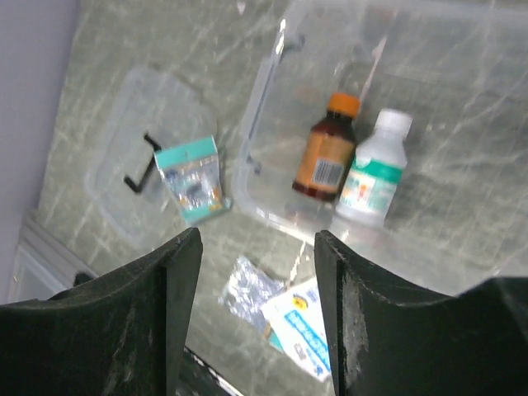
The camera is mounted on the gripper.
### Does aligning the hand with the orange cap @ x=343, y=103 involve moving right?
yes

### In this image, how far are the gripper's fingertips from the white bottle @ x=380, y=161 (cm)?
16.2 centimeters

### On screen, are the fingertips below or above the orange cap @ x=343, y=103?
below

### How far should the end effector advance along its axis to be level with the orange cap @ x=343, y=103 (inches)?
6.7 inches

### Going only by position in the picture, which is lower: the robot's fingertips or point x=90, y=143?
the robot's fingertips

